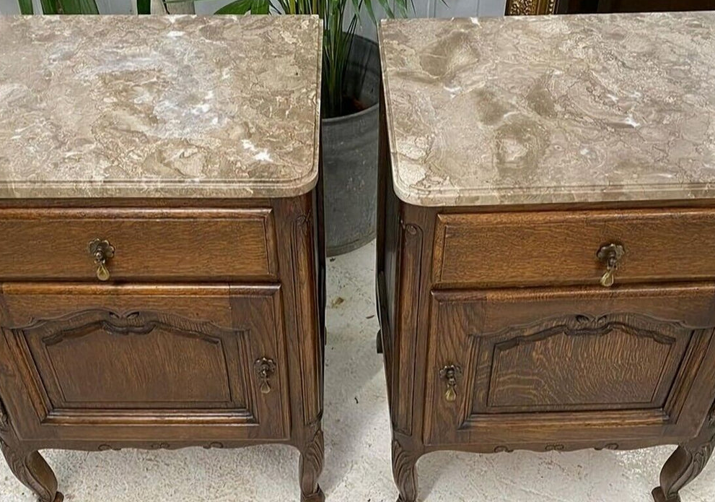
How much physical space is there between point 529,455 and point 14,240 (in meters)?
0.92

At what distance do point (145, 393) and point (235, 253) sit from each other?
0.29m

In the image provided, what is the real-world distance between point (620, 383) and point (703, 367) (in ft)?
0.35

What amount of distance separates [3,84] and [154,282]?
333 millimetres

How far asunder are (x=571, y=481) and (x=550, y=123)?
2.27 ft

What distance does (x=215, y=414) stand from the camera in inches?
42.1

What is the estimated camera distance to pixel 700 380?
1013 mm

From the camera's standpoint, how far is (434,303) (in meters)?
0.91

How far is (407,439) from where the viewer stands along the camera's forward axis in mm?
1087

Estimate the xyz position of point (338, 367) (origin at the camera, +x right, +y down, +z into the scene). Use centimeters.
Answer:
(-4, 23, 149)

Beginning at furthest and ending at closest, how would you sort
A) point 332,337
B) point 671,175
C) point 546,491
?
point 332,337, point 546,491, point 671,175

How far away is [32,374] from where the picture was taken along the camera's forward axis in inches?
39.6

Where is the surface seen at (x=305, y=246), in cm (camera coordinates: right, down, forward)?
(-6, 0, 88)

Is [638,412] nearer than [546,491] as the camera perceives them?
Yes

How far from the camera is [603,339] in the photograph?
0.96 m

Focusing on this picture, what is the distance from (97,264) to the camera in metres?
0.88

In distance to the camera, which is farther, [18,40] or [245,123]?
[18,40]

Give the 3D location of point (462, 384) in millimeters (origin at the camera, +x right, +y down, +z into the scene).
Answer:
(139, 176, 997)

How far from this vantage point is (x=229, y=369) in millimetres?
1007

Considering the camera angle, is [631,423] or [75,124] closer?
[75,124]

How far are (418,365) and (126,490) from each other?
2.02ft

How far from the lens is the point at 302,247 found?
88 cm

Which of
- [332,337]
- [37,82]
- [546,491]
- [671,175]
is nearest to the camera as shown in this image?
[671,175]
